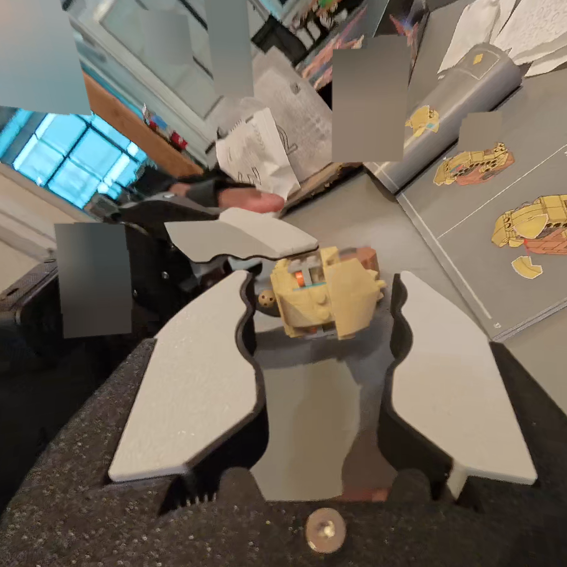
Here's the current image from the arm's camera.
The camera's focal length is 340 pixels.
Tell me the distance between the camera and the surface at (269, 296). 19 centimeters.
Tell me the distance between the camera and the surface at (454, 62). 36 centimeters.
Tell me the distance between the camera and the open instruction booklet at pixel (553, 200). 18 centimeters.
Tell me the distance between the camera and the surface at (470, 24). 35 centimeters.
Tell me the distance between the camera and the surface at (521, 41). 27 centimeters.
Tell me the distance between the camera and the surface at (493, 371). 8 centimeters.
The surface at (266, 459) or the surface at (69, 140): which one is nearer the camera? The surface at (266, 459).
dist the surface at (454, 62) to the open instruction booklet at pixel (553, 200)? 27 centimeters.
